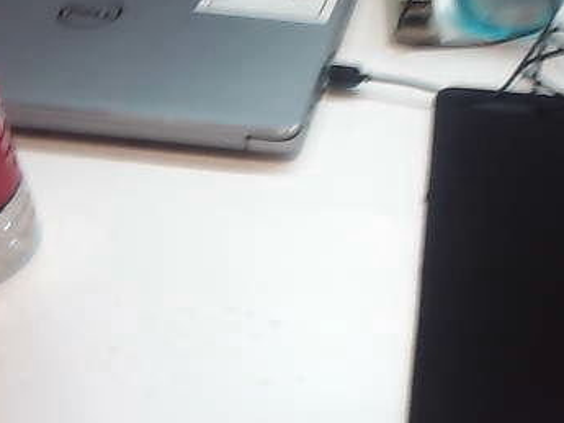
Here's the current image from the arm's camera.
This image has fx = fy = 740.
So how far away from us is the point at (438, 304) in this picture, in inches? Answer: 13 in
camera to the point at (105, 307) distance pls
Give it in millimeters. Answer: 334 mm
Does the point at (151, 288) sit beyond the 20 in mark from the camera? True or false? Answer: False
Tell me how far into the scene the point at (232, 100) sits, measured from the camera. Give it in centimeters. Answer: 42 cm
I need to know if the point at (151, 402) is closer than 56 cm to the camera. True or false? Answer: True
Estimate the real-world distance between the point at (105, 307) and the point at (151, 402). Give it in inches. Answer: 2 in
